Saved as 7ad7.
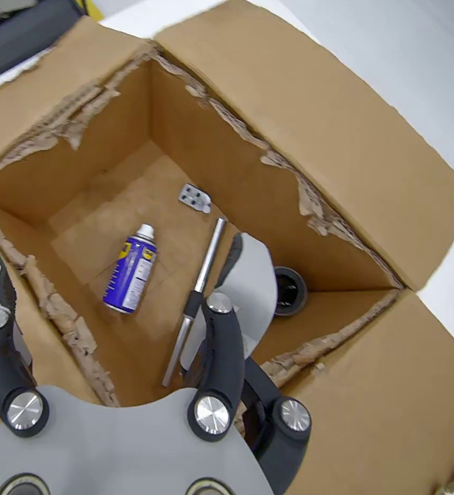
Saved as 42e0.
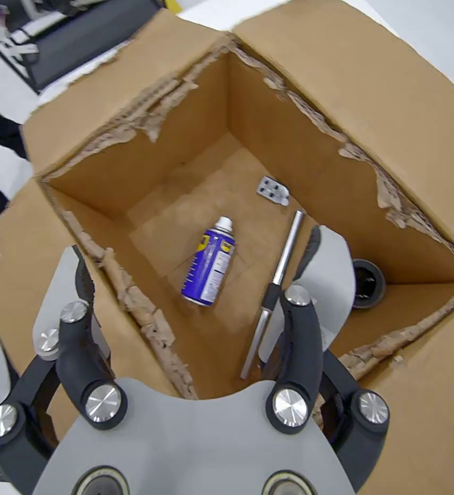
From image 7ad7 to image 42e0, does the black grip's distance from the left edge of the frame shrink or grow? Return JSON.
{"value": "grow"}
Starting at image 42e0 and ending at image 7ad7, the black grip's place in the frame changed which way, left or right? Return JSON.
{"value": "left"}
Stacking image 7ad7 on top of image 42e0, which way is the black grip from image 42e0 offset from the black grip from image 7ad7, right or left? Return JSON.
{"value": "right"}
